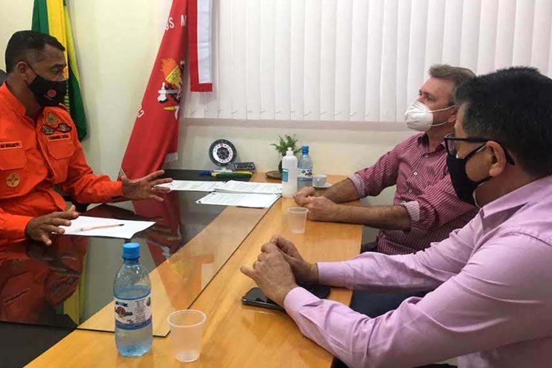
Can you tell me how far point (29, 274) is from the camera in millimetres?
1413

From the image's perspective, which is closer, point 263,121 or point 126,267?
point 126,267

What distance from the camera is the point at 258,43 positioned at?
283 centimetres

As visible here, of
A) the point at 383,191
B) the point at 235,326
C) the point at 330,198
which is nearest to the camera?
the point at 235,326

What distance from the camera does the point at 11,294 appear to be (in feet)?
4.21

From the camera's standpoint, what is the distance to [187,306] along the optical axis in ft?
4.11

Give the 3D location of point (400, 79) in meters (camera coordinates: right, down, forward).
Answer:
(0.62, -0.52, 2.72)

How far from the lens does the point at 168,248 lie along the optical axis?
166cm

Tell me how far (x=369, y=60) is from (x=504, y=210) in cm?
177

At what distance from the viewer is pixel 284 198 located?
2.37m

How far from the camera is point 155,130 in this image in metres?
2.81

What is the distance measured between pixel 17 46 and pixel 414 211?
1625 mm

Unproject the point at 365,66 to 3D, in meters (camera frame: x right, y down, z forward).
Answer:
(0.45, -0.59, 2.75)

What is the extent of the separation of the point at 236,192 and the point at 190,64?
83 cm

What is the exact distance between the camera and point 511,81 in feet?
3.59

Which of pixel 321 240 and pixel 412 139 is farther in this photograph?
pixel 412 139

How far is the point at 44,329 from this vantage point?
111 centimetres

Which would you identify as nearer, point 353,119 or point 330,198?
point 330,198

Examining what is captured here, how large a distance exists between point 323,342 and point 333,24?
201 centimetres

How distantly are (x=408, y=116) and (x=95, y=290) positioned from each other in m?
1.41

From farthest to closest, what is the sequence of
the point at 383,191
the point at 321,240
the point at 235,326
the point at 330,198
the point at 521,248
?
the point at 383,191, the point at 330,198, the point at 321,240, the point at 235,326, the point at 521,248

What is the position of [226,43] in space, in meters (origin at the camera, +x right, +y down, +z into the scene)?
(-0.26, -0.74, 2.87)

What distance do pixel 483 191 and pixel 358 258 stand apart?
39 centimetres
